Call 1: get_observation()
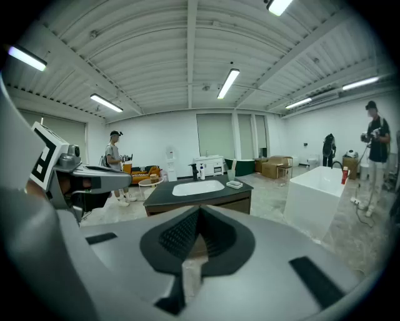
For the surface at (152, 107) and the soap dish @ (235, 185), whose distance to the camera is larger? The surface at (152, 107)
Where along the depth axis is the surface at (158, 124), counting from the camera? 3.23 meters
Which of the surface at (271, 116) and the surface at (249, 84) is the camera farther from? The surface at (271, 116)
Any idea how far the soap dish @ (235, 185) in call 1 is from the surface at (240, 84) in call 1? 2.76 meters
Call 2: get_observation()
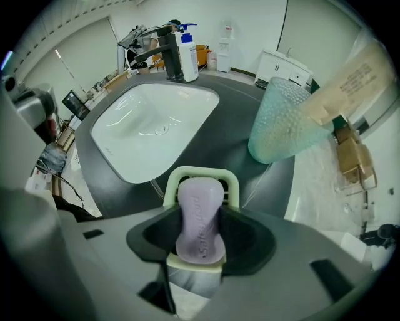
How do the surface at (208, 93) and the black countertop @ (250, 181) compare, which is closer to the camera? The black countertop @ (250, 181)
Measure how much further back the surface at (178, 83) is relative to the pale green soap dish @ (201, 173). 0.14 meters
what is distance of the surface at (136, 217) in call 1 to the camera 1.28 meters
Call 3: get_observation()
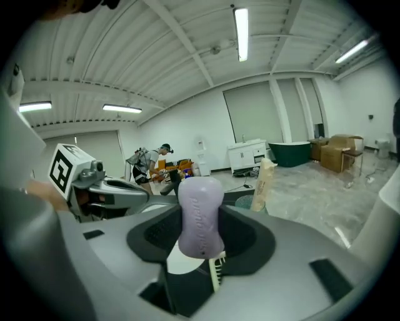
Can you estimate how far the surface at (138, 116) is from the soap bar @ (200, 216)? 4.45 meters
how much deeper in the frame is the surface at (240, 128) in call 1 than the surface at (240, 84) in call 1 1.55 meters
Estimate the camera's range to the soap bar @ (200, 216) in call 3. 0.09 meters
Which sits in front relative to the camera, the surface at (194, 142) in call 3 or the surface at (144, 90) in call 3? The surface at (144, 90) in call 3
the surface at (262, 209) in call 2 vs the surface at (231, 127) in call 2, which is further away The surface at (231, 127) in call 2
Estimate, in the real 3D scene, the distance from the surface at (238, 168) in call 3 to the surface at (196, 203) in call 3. 2.46 meters
